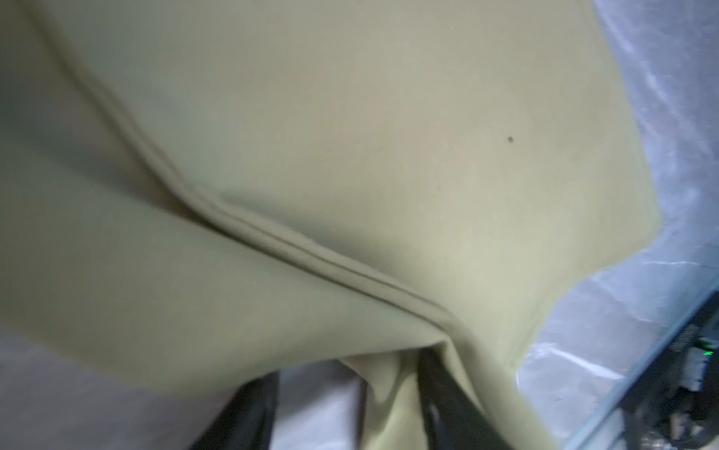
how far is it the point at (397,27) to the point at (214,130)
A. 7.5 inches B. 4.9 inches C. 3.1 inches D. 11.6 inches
C
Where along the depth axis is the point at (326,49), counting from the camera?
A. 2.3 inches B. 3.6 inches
B
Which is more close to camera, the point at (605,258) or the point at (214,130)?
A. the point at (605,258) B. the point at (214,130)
B
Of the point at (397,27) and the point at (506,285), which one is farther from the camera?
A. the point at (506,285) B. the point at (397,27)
A
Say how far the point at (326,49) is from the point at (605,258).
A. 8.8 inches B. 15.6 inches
A
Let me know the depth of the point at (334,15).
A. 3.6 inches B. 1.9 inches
A
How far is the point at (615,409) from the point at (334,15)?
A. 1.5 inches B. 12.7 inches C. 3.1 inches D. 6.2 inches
B
